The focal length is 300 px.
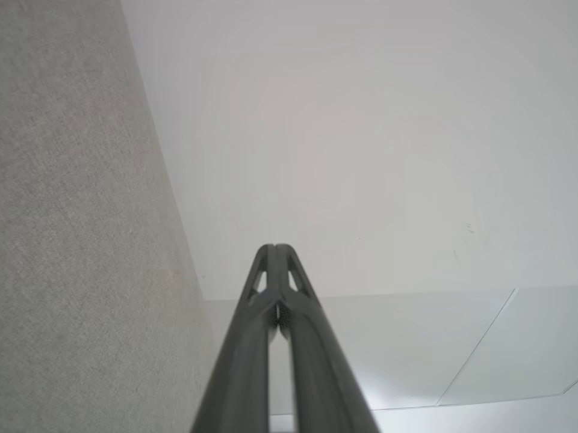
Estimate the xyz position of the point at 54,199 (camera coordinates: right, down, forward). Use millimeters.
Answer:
(-149, -10, 177)

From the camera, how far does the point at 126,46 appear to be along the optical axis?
0.957 ft

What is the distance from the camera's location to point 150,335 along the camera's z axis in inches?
12.29

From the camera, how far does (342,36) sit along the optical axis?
432mm

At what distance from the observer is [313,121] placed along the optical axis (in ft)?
1.636

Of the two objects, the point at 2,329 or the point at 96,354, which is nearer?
the point at 2,329

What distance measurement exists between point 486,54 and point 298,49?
0.294m

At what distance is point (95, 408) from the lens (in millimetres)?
215

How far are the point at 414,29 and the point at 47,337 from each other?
55.0 cm

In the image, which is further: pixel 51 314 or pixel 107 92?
pixel 107 92

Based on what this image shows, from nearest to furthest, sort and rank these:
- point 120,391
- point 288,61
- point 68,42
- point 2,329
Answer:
point 2,329 → point 68,42 → point 120,391 → point 288,61

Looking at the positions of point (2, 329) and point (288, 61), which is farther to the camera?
point (288, 61)

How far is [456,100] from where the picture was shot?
0.486 metres

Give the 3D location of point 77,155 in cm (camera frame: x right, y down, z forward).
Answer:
(-15.1, -4.4, 20.0)

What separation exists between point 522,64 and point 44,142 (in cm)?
62.8

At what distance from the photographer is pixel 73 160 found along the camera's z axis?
0.196 metres

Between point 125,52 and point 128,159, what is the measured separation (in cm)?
11.5

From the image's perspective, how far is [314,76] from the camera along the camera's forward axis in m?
0.459

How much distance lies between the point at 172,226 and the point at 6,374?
27.4 cm

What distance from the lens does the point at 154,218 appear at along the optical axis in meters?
0.338

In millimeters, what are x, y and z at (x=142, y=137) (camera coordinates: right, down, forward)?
(-163, -89, 317)

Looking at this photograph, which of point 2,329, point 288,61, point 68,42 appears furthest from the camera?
point 288,61

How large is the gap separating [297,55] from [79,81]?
325mm
